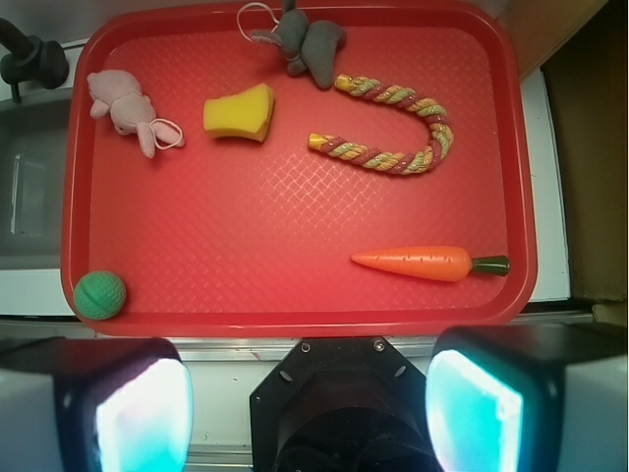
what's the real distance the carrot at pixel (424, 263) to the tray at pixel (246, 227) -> It comes to 150 millimeters.
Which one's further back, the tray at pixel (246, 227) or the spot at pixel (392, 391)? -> The tray at pixel (246, 227), it's more distant.
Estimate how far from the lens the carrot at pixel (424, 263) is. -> The depth is 259 millimeters.
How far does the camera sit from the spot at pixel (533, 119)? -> Maybe 289 millimeters.
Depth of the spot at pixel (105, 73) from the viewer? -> About 266 millimeters from the camera.
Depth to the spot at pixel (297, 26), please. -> Maybe 256 millimeters.
